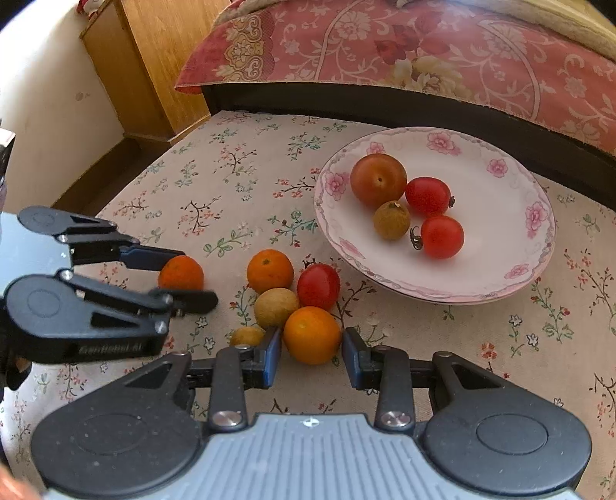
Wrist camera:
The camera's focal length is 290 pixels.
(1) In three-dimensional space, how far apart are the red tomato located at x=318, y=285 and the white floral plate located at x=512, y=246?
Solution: ~14.0 cm
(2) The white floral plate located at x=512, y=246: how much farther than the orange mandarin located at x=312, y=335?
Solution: ~3.3 cm
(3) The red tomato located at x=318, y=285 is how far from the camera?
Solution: ~16.8 cm
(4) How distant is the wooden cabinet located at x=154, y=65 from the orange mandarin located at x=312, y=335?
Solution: ~81.2 cm
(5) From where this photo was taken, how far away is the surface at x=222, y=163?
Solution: ~30.7 cm
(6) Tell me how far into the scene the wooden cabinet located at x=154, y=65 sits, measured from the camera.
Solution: ~53.8 cm
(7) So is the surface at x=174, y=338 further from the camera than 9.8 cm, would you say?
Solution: yes
